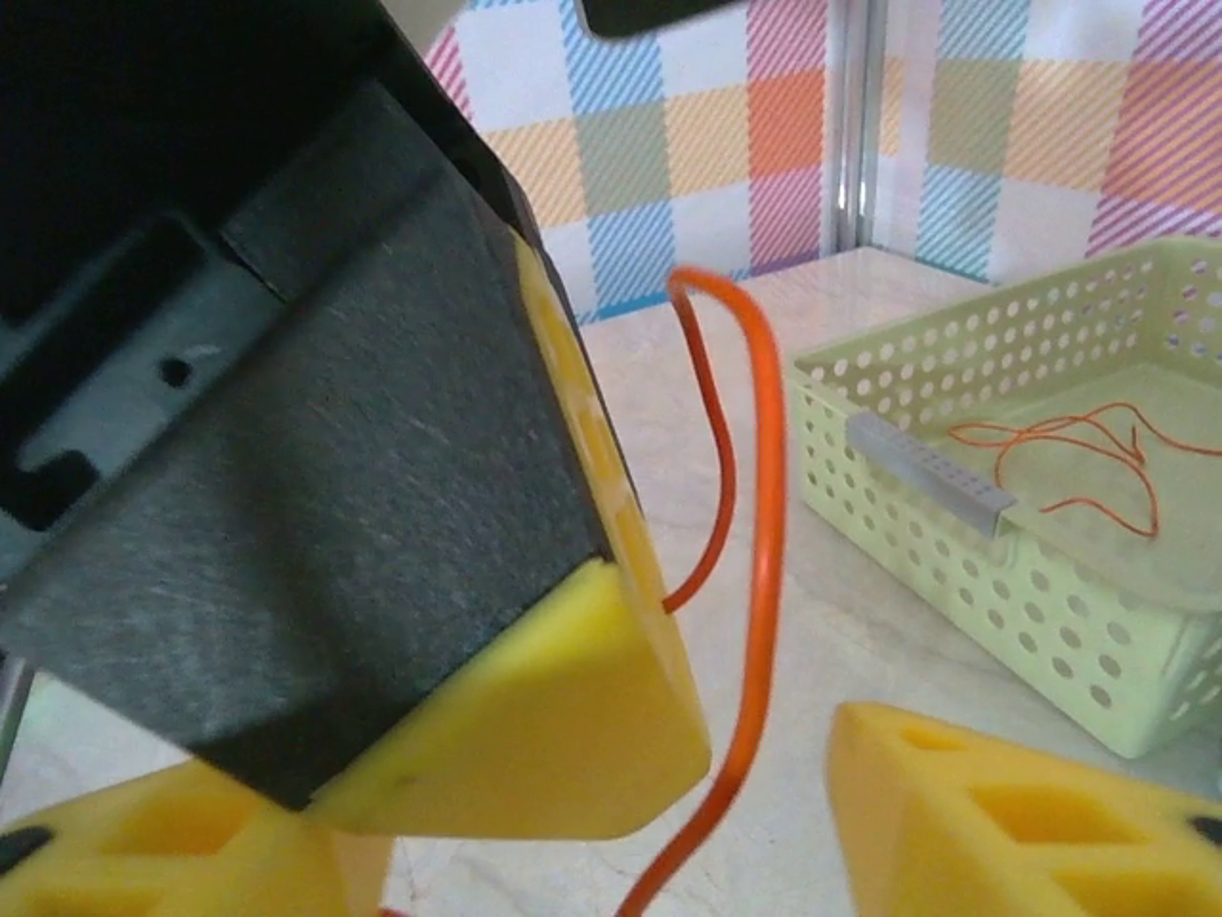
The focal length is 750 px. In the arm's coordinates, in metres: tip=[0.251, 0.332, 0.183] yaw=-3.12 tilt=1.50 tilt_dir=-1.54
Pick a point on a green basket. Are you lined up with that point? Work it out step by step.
Green basket: pixel (1100, 612)
Where the gripper would land if lowered vertically: (614, 744)
Offset right in the picture ≈ 0.148 m
Offset up in the picture ≈ 0.121 m
Picture right, in the arm's axes = (cos(yaw), sin(yaw)) = (cos(-3.12), sin(-3.12)) = (-1.000, -0.022)
Picture up, in the arm's axes = (-sin(yaw), cos(yaw)) = (0.022, -1.000)
Move = offset right × picture right + offset up × picture up = 0.148 × (-1.000, -0.022) + 0.121 × (0.022, -1.000) = (-0.145, -0.124) m
New position = tip + move = (0.251, 0.332) + (-0.145, -0.124) = (0.106, 0.208) m
Length of the move = √((-0.145)² + (-0.124)²) = 0.191 m
Lined up (within 0.02 m)? 0.191 ≥ 0.02, so no
